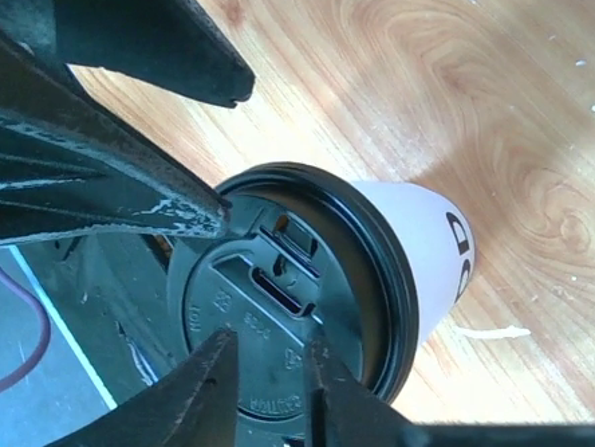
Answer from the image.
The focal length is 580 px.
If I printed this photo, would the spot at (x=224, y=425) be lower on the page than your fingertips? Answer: Yes.
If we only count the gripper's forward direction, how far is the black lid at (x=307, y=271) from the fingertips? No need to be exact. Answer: 22 millimetres.
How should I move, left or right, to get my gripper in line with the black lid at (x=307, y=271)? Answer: Right.
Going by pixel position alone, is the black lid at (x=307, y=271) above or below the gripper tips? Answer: Above.
